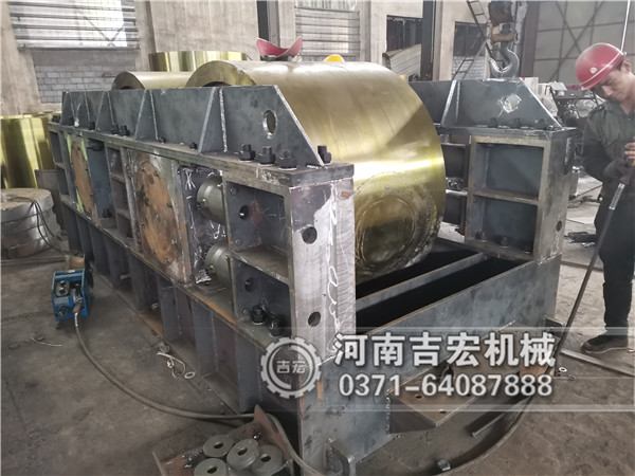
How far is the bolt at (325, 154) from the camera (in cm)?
168.5
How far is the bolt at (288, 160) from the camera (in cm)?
158.3
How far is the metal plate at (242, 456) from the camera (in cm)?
193.8
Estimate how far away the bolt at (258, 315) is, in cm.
211.0
